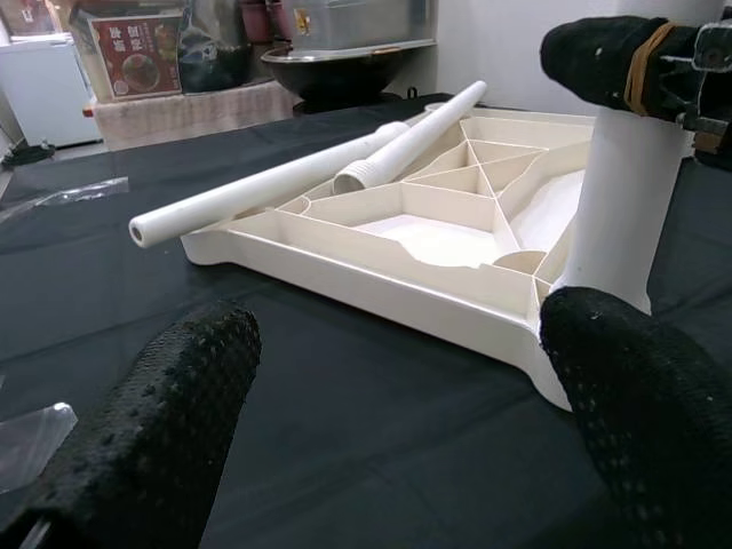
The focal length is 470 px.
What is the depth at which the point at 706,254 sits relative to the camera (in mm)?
360

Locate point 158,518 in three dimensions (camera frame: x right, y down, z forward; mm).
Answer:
(-28, 32, 61)

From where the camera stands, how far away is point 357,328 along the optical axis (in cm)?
29.9

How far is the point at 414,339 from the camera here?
0.947ft

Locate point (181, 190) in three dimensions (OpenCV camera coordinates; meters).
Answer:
(-0.218, -0.096, 0.531)

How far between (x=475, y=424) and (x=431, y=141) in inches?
14.94

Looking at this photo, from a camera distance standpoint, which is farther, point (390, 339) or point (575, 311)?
point (390, 339)

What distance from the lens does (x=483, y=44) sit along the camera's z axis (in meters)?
0.849

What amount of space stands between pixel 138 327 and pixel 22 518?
28.2cm

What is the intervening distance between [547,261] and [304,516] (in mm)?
204

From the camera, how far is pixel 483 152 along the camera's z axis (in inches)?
21.59

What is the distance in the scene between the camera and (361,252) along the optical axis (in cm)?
36.0

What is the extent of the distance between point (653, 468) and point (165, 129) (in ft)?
4.154

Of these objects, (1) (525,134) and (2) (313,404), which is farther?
(1) (525,134)

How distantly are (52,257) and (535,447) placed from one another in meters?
0.415

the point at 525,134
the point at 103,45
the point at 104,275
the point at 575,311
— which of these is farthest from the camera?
the point at 103,45

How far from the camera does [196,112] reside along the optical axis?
3.778 feet

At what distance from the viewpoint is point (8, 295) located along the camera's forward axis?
35.3 cm

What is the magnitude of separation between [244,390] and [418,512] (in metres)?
0.133

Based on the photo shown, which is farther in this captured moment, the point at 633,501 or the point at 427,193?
the point at 427,193

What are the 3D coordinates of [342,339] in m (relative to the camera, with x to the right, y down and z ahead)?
(-0.018, 0.041, 0.291)

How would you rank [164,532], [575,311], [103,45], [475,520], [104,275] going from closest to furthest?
1. [164,532]
2. [575,311]
3. [475,520]
4. [104,275]
5. [103,45]

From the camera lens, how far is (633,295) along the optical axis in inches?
8.15
